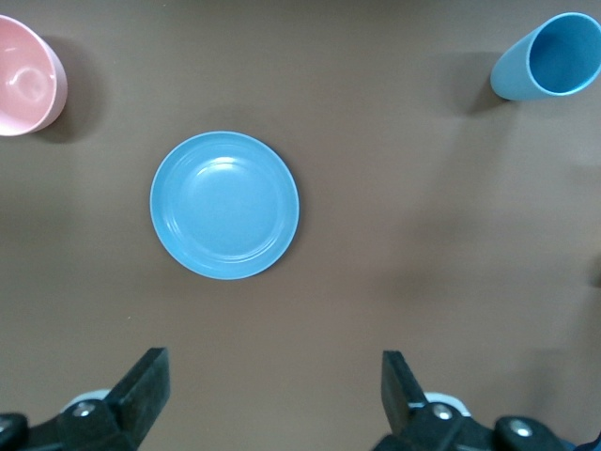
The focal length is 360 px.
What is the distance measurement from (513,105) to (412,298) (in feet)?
0.958

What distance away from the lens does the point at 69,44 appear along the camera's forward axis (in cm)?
47.1

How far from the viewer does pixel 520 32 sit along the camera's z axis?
1.493 feet

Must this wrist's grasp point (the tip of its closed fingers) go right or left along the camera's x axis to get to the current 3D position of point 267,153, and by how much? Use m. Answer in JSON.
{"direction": "left", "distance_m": 0.036}

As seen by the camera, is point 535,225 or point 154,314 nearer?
point 535,225

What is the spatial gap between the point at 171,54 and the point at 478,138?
419mm

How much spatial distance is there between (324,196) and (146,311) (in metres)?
0.315

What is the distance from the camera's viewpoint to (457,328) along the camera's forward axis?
0.533 meters

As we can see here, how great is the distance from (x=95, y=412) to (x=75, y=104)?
50.2 centimetres

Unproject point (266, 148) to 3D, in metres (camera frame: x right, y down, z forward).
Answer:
(-0.048, -0.102, 0.474)

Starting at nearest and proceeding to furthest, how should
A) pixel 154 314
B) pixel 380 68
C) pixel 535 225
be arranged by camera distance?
pixel 380 68 < pixel 535 225 < pixel 154 314

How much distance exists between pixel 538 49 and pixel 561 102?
0.084m

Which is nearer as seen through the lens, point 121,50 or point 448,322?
point 121,50

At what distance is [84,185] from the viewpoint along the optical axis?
0.506 m

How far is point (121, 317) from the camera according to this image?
543 millimetres

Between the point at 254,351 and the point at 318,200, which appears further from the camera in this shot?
the point at 254,351

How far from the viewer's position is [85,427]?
0.098m

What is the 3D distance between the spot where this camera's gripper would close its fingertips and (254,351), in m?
0.410

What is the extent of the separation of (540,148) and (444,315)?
0.862 feet

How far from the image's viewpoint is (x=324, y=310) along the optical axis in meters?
0.533

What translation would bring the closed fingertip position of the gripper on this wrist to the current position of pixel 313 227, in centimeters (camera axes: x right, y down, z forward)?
(2.5, -5.9, 34.6)

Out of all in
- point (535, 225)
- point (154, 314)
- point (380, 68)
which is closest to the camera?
point (380, 68)

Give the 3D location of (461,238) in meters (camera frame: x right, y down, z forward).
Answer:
(0.222, 0.016, 0.507)

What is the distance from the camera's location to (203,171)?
1.620 feet

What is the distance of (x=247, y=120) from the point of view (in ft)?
1.588

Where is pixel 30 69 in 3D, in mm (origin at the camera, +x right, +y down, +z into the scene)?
(-353, -205, 467)

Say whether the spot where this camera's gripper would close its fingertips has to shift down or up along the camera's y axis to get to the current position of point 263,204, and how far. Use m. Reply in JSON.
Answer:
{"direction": "up", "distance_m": 0.091}
